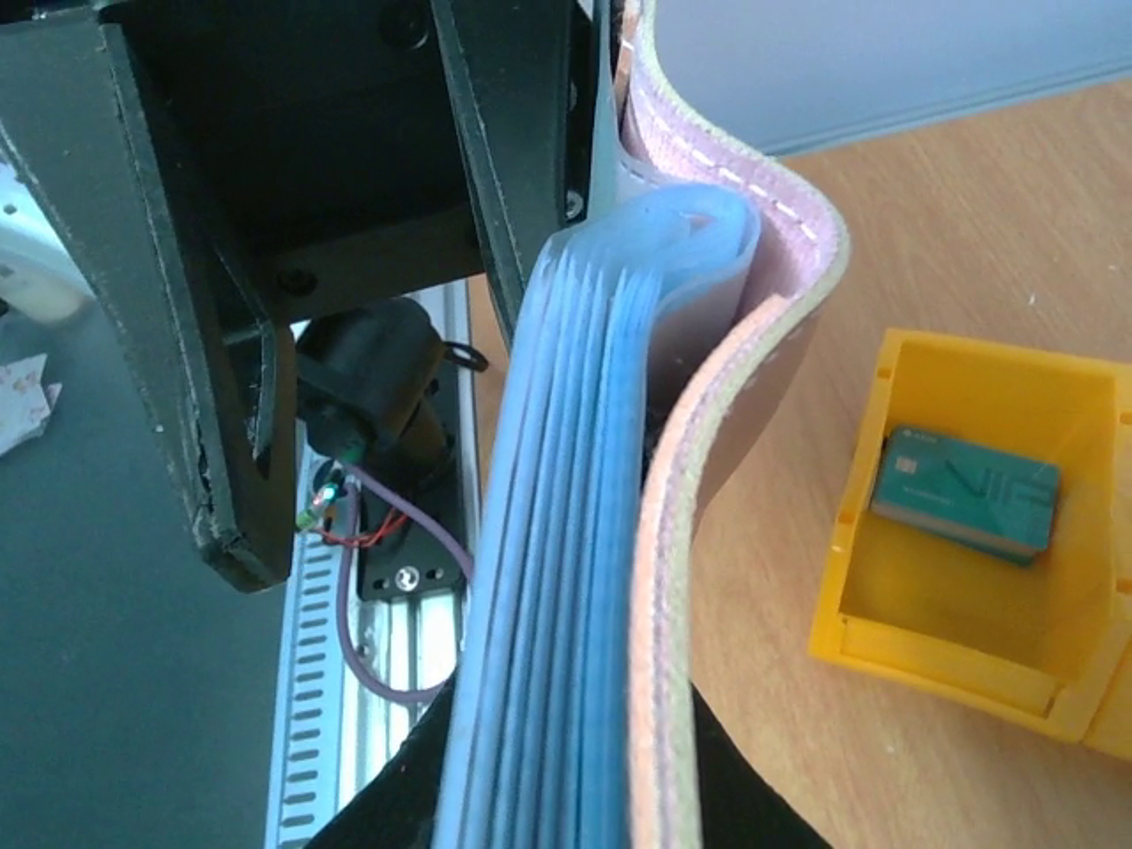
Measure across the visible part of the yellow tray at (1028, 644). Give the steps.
Physical span ≈ 18.1 cm
Edges: (969, 705), (1028, 351)
Apparent span = √((1028 − 969)² + (705 − 351)²) = 359 px
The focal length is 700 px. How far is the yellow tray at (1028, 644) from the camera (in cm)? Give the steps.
Distance = focal length × physical span ÷ apparent span = 700 × 18.1 ÷ 359 = 35.3 cm
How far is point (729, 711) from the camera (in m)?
0.367
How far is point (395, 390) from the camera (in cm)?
37.4
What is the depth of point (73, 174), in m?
0.088
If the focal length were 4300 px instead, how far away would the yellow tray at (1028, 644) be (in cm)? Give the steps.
Distance = focal length × physical span ÷ apparent span = 4300 × 18.1 ÷ 359 = 216.8 cm
